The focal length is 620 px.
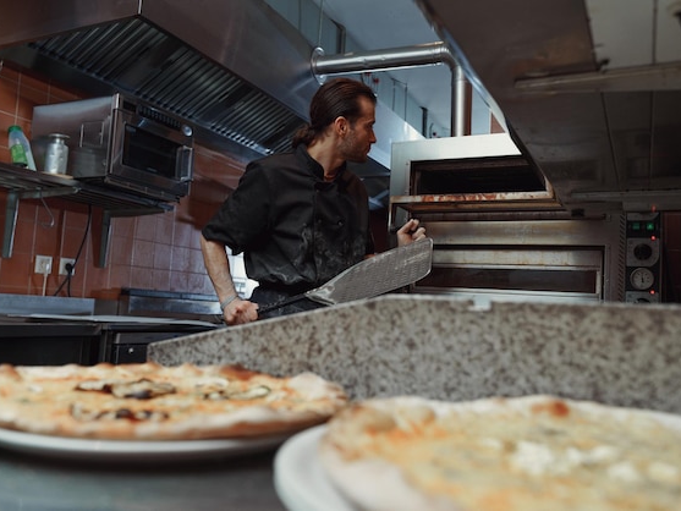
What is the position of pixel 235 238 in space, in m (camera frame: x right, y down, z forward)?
(-0.40, -0.06, 2.36)

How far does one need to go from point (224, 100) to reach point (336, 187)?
1528 millimetres

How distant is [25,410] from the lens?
65 cm

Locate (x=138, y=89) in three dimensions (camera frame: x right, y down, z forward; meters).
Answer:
(-1.14, -0.94, 3.52)

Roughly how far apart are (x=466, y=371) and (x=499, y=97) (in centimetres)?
85

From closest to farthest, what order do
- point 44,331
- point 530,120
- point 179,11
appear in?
point 530,120, point 44,331, point 179,11

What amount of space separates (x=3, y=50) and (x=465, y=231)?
2.44 m

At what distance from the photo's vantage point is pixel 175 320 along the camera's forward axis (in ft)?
11.1

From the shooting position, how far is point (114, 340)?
2.76 metres

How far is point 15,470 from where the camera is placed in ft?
1.87

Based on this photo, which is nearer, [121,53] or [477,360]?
[477,360]

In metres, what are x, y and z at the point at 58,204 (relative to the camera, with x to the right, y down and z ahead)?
(-1.56, -0.28, 3.44)

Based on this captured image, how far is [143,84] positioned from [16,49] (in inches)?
25.7

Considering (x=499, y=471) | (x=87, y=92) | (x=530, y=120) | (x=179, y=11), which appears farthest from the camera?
(x=87, y=92)

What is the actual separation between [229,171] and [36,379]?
157 inches

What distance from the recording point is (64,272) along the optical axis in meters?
3.47

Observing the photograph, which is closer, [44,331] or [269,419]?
[269,419]

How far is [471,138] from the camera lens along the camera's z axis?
3060 millimetres

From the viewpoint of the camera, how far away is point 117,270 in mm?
3792

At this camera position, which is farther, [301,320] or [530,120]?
[530,120]

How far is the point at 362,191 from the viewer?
2.81m

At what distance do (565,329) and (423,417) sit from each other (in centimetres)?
22

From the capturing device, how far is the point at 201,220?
14.6ft
